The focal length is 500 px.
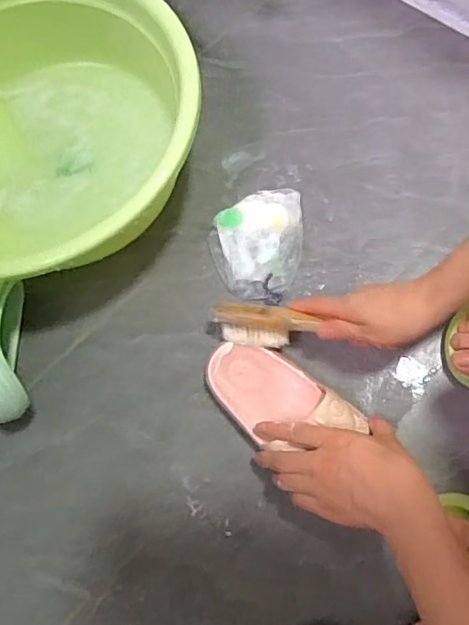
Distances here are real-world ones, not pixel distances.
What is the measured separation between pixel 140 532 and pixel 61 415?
15.1 centimetres

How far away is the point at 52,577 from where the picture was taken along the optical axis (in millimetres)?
537

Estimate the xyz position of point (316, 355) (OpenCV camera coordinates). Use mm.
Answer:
(94, 47, 548)

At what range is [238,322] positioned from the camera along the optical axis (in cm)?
52.1

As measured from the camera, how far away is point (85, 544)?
0.542 meters

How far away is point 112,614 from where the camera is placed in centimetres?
52.1

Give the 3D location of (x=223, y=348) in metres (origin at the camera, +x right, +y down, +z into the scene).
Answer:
(-0.009, 0.037, 0.539)

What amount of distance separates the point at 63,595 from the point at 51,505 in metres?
0.087

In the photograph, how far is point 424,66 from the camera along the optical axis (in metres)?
0.619

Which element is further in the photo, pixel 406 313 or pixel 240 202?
pixel 240 202

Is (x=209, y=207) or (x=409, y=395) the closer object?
(x=409, y=395)

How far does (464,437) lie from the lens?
1.634 feet

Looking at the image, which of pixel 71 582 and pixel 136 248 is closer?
pixel 71 582

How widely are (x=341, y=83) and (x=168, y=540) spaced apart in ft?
1.921

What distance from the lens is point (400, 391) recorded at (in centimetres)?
52.3

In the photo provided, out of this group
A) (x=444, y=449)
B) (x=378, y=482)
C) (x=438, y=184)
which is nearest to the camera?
(x=378, y=482)

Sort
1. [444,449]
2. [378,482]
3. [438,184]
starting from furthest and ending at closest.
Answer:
[438,184] > [444,449] > [378,482]

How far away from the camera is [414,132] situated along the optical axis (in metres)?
0.599

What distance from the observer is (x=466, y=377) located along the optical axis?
0.492 metres

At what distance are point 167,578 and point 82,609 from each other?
0.287 feet

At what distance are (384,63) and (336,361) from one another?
1.328ft

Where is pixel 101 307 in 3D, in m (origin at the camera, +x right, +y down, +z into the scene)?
(-0.150, -0.007, 0.604)

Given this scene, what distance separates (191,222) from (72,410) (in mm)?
251
